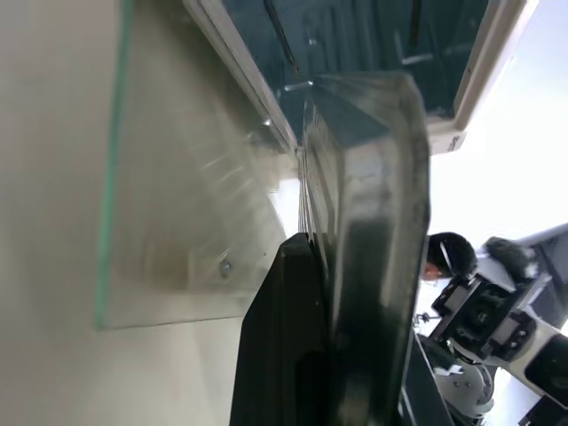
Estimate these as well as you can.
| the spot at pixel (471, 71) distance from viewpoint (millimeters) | 272 |
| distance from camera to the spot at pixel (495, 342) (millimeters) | 264 |
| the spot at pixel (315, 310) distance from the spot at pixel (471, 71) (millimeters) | 285 |
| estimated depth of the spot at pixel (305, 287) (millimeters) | 66 |
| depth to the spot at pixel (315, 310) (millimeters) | 62 |
